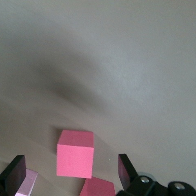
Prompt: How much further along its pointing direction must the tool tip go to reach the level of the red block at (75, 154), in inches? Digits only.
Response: 3.6

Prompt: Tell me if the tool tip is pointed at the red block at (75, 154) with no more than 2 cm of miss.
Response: no

